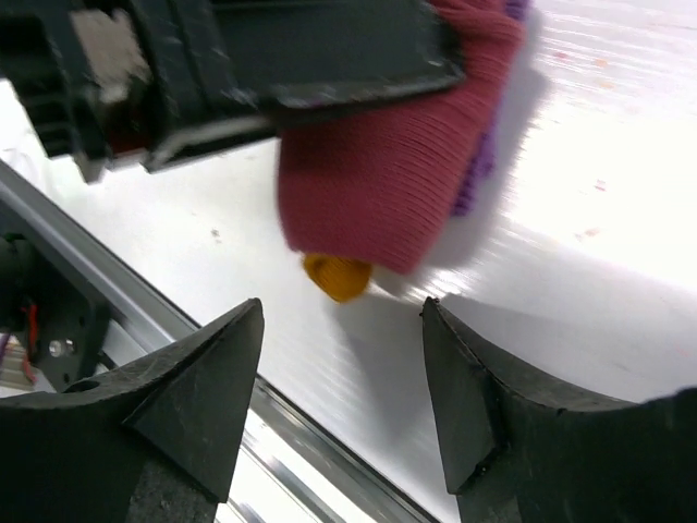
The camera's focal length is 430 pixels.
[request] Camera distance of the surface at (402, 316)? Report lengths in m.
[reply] 0.16 metres
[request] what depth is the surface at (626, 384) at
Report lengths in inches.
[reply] 5 inches
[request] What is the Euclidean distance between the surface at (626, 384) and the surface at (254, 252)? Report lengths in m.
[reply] 0.15 metres
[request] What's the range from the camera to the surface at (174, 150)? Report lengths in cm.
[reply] 9 centimetres
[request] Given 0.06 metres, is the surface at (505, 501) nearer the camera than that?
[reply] no
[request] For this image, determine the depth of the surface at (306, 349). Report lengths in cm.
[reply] 18 centimetres
